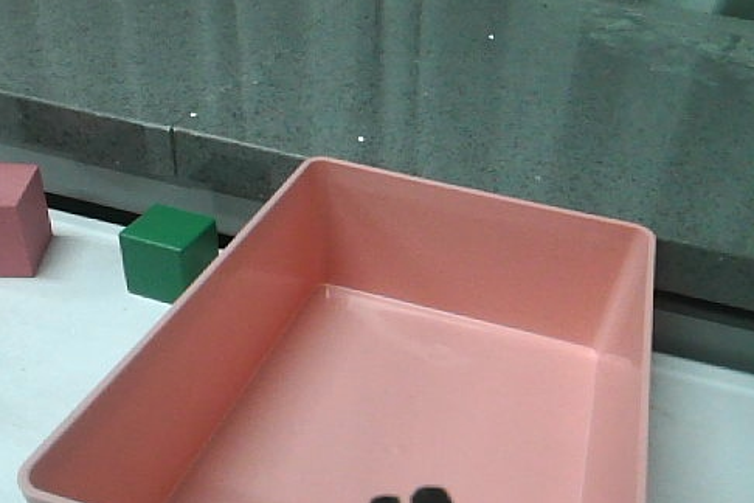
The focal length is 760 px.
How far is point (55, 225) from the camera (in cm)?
61.2
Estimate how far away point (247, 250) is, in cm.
44.7
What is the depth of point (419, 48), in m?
0.761
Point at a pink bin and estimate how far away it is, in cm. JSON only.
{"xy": [397, 336], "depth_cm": 54.4}
